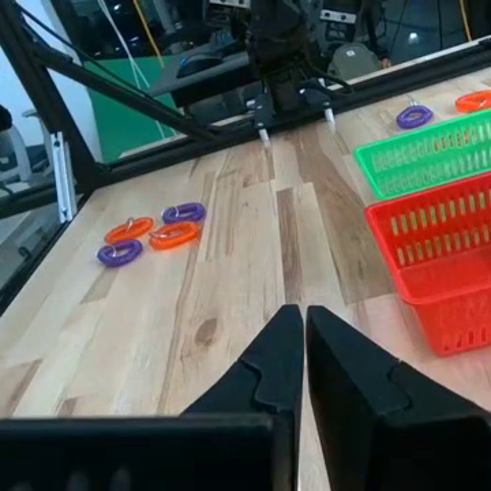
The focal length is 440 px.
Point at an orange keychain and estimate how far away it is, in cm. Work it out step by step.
Location: (175, 233)
Endpoints: (149, 243), (198, 227)
Apparent size = √((198 - 149)² + (243 - 227)²) = 52 px
True size ≈ 6.0 cm
Distance = focal length × true size / apparent size = 440 × 6.0 / 52 = 50.8 cm
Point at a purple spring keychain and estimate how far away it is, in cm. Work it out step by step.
Location: (117, 254)
Endpoints: (99, 260), (142, 246)
Apparent size = √((142 - 99)² + (260 - 246)²) = 45 px
True size ≈ 5.3 cm
Distance = focal length × true size / apparent size = 440 × 5.3 / 45 = 51.8 cm
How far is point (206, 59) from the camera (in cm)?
108.7
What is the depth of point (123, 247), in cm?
52.5
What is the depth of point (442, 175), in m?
0.408
